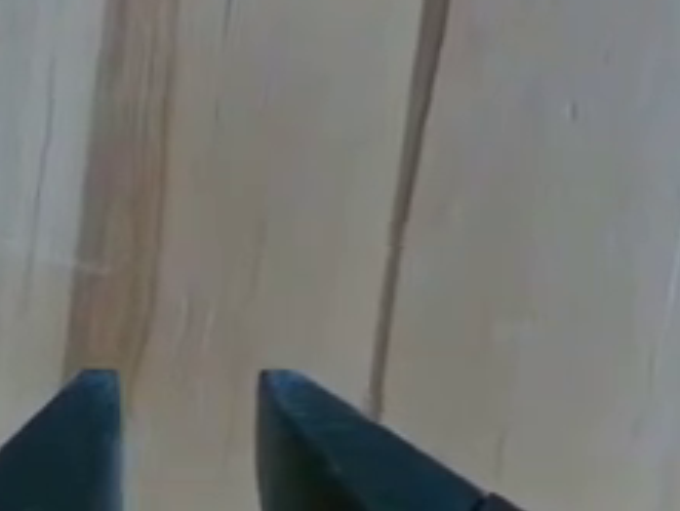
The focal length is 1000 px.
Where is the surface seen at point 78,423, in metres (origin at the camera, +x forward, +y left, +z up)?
(0.088, 0.023, -0.015)

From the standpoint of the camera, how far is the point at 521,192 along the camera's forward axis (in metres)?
0.149

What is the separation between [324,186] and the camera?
144 millimetres

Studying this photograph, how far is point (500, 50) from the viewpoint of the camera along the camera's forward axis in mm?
147

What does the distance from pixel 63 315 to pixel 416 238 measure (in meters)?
0.051

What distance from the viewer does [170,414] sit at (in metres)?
0.142

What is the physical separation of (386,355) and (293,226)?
0.074 ft

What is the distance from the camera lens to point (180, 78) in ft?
0.455

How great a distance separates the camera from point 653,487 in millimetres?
156

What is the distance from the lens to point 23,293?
137 mm

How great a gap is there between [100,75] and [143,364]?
4.1 cm

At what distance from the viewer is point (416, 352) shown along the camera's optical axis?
148 millimetres

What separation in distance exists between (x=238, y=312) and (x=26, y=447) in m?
0.063

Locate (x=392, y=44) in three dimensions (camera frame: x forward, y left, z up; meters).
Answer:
(0.144, -0.007, 0.029)

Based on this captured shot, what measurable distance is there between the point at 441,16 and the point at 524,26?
0.038ft

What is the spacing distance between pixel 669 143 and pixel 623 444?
4.3cm

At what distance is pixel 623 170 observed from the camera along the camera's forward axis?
0.151 meters

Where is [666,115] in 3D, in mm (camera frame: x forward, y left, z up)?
(152, -44, 19)
